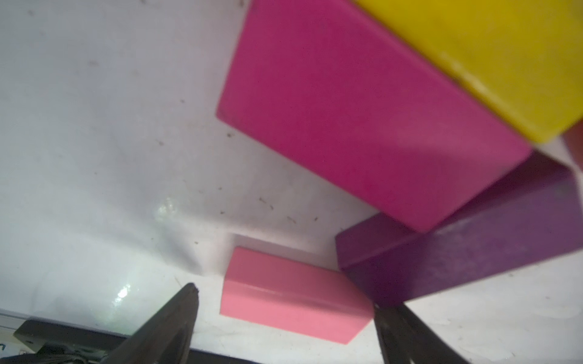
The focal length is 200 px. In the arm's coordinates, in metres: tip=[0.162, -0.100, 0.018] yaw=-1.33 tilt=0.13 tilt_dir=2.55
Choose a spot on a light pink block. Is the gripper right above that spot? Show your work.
Light pink block: at (293, 293)
Where the gripper would land: (287, 295)
Error right in the image ≈ 0.004 m
Error up in the image ≈ 0.017 m
Image right, in the arm's axes = (cos(yaw), sin(yaw)) = (cos(-1.33), sin(-1.33)) = (0.238, -0.971)
Image up, in the arm's axes = (-sin(yaw), cos(yaw)) = (0.971, 0.238)
Move = error right · image right + error up · image up = 0.004 · (0.238, -0.971) + 0.017 · (0.971, 0.238) = (0.017, 0.000) m
Goal = tip + move = (0.162, -0.100) + (0.017, 0.000) = (0.179, -0.100) m
Length of the move = √(0.017² + 0.000²) = 0.017 m
Lined up (within 0.02 m)? 0.017 < 0.02, so yes
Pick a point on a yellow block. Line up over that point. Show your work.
Yellow block: at (489, 54)
Where the gripper would land: (287, 295)
Error right in the image ≈ 0.035 m
Error up in the image ≈ 0.091 m
Image right, in the arm's axes = (cos(yaw), sin(yaw)) = (cos(-1.33), sin(-1.33)) = (0.238, -0.971)
Image up, in the arm's axes = (-sin(yaw), cos(yaw)) = (0.971, 0.238)
Move = error right · image right + error up · image up = 0.035 · (0.238, -0.971) + 0.091 · (0.971, 0.238) = (0.097, -0.012) m
Goal = tip + move = (0.162, -0.100) + (0.097, -0.012) = (0.259, -0.112) m
Length of the move = √(0.097² + (-0.012)²) = 0.098 m
Already lined up (within 0.02 m)? 0.098 ≥ 0.02, so no
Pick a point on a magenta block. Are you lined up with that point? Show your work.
Magenta block: at (362, 120)
Where the gripper would land: (287, 295)
Error right in the image ≈ 0.017 m
Error up in the image ≈ 0.081 m
Image right, in the arm's axes = (cos(yaw), sin(yaw)) = (cos(-1.33), sin(-1.33)) = (0.238, -0.971)
Image up, in the arm's axes = (-sin(yaw), cos(yaw)) = (0.971, 0.238)
Move = error right · image right + error up · image up = 0.017 · (0.238, -0.971) + 0.081 · (0.971, 0.238) = (0.083, 0.003) m
Goal = tip + move = (0.162, -0.100) + (0.083, 0.003) = (0.245, -0.097) m
Length of the move = √(0.083² + 0.003²) = 0.083 m
Lined up (within 0.02 m)? 0.083 ≥ 0.02, so no
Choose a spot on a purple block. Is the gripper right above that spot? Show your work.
Purple block: at (473, 252)
Where the gripper would land: (287, 295)
Error right in the image ≈ 0.053 m
Error up in the image ≈ 0.048 m
Image right, in the arm's axes = (cos(yaw), sin(yaw)) = (cos(-1.33), sin(-1.33)) = (0.238, -0.971)
Image up, in the arm's axes = (-sin(yaw), cos(yaw)) = (0.971, 0.238)
Move = error right · image right + error up · image up = 0.053 · (0.238, -0.971) + 0.048 · (0.971, 0.238) = (0.059, -0.040) m
Goal = tip + move = (0.162, -0.100) + (0.059, -0.040) = (0.221, -0.140) m
Length of the move = √(0.059² + (-0.040)²) = 0.071 m
Lined up (within 0.02 m)? 0.071 ≥ 0.02, so no
